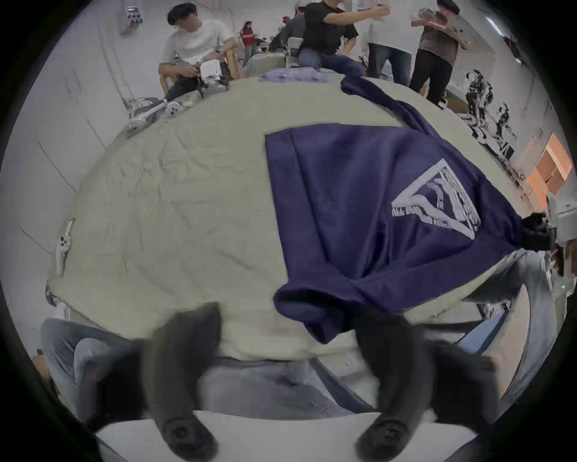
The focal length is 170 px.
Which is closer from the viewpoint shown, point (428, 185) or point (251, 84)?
point (428, 185)

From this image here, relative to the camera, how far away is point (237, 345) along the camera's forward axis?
0.154 m

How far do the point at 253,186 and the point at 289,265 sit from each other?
13.7 centimetres

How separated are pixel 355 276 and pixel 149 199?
37.6cm

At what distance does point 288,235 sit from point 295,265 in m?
0.039

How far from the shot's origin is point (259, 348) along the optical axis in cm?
15.2

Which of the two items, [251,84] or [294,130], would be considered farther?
[251,84]

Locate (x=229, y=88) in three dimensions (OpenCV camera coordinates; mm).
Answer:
(-282, -689, 601)

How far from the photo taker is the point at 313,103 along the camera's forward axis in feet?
1.364

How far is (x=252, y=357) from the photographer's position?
147mm

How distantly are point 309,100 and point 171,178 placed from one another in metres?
0.458

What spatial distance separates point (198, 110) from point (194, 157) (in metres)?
0.354

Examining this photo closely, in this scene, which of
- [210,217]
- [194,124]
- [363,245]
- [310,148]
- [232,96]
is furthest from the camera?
[232,96]

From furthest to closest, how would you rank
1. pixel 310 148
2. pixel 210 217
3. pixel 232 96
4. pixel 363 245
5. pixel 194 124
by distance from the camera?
pixel 232 96 > pixel 194 124 > pixel 310 148 > pixel 210 217 > pixel 363 245

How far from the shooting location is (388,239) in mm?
197

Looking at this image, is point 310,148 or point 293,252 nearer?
point 293,252

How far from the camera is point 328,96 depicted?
1.498 feet

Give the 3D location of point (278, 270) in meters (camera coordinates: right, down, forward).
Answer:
(-0.012, 0.045, 0.192)

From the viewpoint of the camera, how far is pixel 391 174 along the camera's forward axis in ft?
0.820

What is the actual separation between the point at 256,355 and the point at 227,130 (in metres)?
0.440

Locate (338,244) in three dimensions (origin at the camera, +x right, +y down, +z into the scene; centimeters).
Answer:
(6.0, 1.5, 20.0)

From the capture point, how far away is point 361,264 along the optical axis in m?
0.183

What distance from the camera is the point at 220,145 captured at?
12.56 inches
